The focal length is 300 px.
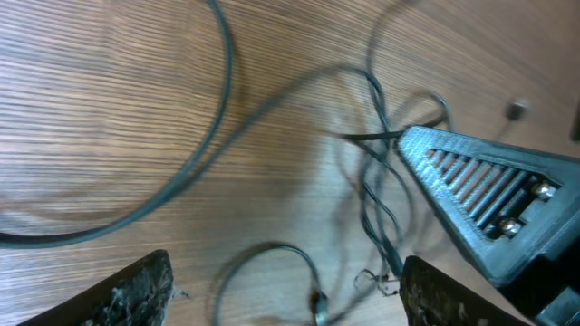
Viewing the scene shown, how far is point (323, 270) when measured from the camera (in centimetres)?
26.6

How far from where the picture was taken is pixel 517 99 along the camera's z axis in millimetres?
360

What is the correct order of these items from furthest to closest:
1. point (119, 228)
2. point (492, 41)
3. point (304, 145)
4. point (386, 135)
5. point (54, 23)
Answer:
1. point (492, 41)
2. point (386, 135)
3. point (304, 145)
4. point (119, 228)
5. point (54, 23)

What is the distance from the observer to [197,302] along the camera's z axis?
0.695 ft

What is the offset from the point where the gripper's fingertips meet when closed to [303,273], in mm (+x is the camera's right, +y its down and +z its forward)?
(12, 61, 160)

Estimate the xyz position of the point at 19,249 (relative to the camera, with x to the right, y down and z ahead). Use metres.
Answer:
(-0.142, 0.045, 0.152)

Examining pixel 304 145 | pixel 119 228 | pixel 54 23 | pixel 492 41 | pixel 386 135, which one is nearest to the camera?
pixel 54 23

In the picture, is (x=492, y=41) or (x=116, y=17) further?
(x=492, y=41)

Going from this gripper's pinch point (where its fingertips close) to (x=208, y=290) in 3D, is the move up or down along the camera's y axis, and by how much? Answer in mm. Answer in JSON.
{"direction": "down", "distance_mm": 59}

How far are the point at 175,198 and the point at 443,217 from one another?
6.05 inches

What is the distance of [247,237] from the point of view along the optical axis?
8.62 inches

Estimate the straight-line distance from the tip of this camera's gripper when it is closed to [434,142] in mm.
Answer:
100

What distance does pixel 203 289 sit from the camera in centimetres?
21.1

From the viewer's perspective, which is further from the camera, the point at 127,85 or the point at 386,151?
the point at 386,151

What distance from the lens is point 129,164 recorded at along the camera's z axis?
6.59 inches

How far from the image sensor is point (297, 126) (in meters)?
0.216

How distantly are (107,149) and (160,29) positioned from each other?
2.83 inches

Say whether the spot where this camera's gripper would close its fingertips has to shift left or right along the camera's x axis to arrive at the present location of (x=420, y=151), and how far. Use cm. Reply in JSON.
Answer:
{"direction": "right", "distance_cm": 6.6}

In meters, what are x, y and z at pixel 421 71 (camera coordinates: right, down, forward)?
(0.118, -0.084, 0.264)

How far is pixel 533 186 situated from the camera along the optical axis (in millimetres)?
130

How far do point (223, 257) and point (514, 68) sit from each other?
378 millimetres

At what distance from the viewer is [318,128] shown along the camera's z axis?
0.225 m

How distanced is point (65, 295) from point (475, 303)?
205mm

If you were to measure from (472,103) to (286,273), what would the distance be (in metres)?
0.263

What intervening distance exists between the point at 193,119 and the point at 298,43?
8.7 centimetres

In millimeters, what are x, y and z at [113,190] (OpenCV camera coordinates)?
(-101, 15, 167)
